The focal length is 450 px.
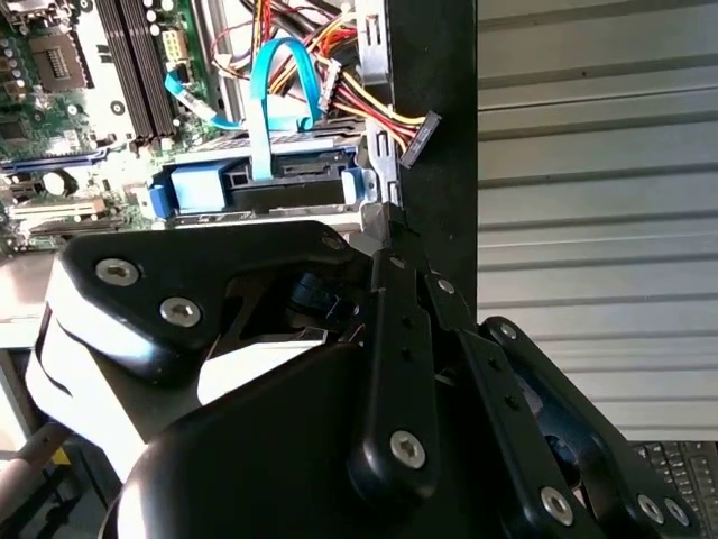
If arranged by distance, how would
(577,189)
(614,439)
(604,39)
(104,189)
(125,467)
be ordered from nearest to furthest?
1. (125,467)
2. (614,439)
3. (604,39)
4. (577,189)
5. (104,189)

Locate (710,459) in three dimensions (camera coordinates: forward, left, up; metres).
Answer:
(0.491, -0.395, -0.215)

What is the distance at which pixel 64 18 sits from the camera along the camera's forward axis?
0.330m

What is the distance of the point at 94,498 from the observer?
1.774 meters

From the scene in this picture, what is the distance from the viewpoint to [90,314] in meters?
0.070

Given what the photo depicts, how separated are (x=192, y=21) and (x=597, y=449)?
1.199 feet

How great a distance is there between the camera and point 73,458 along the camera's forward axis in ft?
5.566

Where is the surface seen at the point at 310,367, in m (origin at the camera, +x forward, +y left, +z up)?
(0.081, 0.009, -0.018)

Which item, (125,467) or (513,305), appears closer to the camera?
(125,467)

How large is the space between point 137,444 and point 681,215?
43.5 cm

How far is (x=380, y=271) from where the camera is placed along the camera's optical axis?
117mm

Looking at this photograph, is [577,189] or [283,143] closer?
[283,143]

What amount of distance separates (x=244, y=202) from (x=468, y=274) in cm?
12.3

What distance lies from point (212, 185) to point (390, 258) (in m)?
0.142

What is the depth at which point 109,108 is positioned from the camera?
36.1 centimetres

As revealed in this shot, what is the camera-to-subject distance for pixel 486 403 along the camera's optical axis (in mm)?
84

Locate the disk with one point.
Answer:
(264, 189)

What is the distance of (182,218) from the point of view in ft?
0.810
